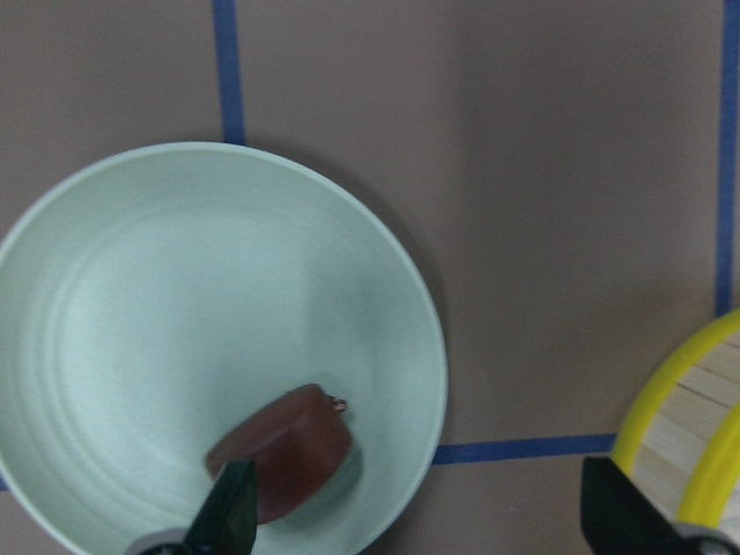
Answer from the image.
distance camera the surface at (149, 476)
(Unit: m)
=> 0.252 m
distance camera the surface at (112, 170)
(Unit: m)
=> 0.216 m
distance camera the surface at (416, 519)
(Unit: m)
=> 0.272 m
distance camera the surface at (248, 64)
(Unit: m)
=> 0.239 m
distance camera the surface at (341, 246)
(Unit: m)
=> 0.242 m
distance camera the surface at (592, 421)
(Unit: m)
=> 0.276 m
